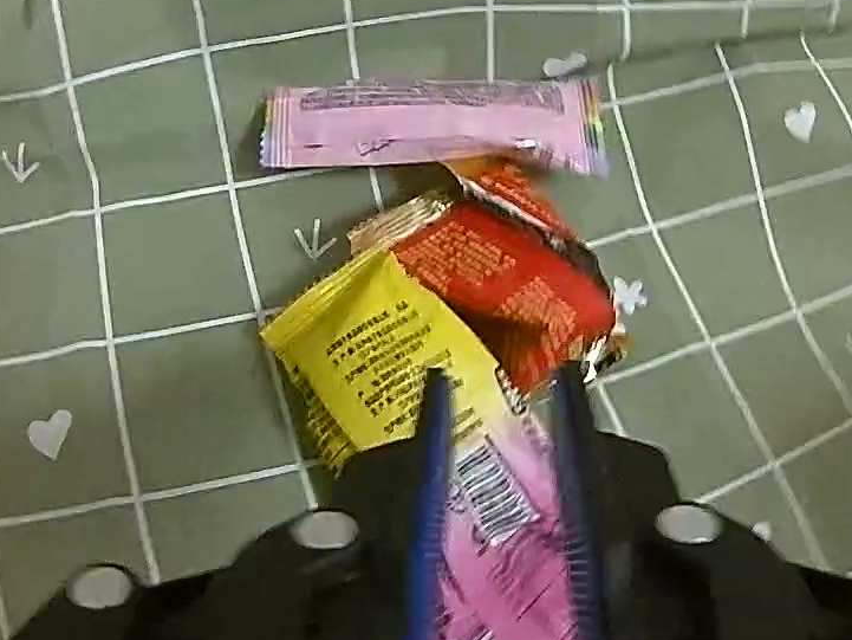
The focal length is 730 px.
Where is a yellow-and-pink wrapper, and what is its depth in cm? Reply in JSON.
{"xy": [385, 362], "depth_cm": 18.5}
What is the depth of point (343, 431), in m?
0.176
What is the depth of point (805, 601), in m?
0.065
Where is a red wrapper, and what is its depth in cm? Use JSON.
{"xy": [521, 291], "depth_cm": 20.7}
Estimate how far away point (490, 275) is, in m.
0.210
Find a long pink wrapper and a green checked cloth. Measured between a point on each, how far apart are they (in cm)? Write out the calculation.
Long pink wrapper: at (433, 125), depth ~ 23.9 cm
Green checked cloth: at (799, 291), depth ~ 27.0 cm
Difference across the image ~ 15.4 cm
Depth difference = 27.0 - 23.9 = 3.1 cm
Total distance = sqrt(difference across the image**2 + depth difference**2) = sqrt(15.4**2 + 3.1**2) = 15.7 cm
